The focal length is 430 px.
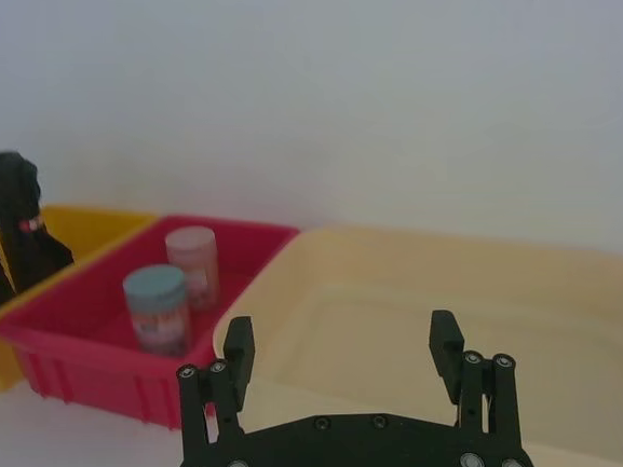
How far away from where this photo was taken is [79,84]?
0.518 m

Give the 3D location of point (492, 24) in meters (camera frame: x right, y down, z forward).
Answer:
(0.157, -0.181, 0.359)

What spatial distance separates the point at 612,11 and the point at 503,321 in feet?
0.946

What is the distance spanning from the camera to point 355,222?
1.566 ft

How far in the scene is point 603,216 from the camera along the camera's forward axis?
388mm

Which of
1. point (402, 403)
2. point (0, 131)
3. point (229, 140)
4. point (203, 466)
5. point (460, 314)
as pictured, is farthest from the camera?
point (0, 131)

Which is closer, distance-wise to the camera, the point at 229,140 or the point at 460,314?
the point at 460,314

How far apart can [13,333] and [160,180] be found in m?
0.258

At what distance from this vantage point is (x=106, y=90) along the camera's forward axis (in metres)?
0.509

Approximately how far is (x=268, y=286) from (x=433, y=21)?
0.280 metres

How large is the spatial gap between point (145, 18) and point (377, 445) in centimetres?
49.5

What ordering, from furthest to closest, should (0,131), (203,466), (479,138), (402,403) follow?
(0,131), (479,138), (402,403), (203,466)

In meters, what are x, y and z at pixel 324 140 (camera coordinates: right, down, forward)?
(0.014, -0.099, 0.451)

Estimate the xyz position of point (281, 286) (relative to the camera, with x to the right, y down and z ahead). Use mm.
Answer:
(-29, 51, 410)

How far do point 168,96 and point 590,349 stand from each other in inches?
20.01

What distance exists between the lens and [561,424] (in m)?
0.315

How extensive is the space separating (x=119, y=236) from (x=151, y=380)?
0.299 m

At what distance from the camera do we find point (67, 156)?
1.860ft

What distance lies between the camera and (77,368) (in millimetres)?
322

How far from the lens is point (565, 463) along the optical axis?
8.12 inches

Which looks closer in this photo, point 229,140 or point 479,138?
point 479,138

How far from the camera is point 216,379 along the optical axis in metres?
0.140
